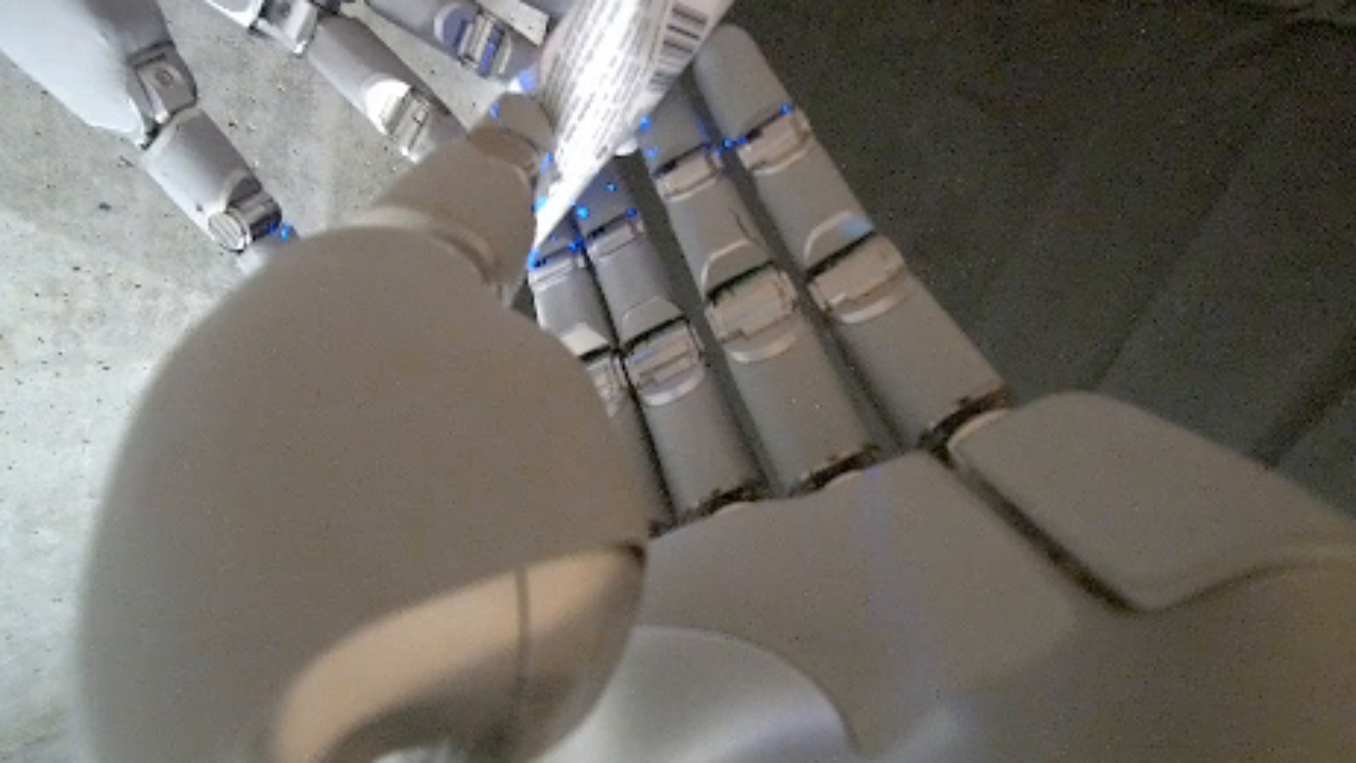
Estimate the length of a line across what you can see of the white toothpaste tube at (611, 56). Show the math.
Actual size ≈ 2.3 cm
Opposite edges: (565, 19), (661, 96)
Size in pixels = √((661 − 565)² + (96 − 19)²) = 123 px
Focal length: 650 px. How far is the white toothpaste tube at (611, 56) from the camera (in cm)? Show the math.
Distance from the camera = focal length × actual size / size in pixels = 650 × 2.3 / 123 = 12.2 cm
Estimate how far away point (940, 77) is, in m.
0.485
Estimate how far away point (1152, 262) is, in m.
0.402
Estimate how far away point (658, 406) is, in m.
0.115
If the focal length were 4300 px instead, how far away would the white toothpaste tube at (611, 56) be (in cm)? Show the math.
Distance from the camera = focal length × actual size / size in pixels = 4300 × 2.3 / 123 = 80.4 cm
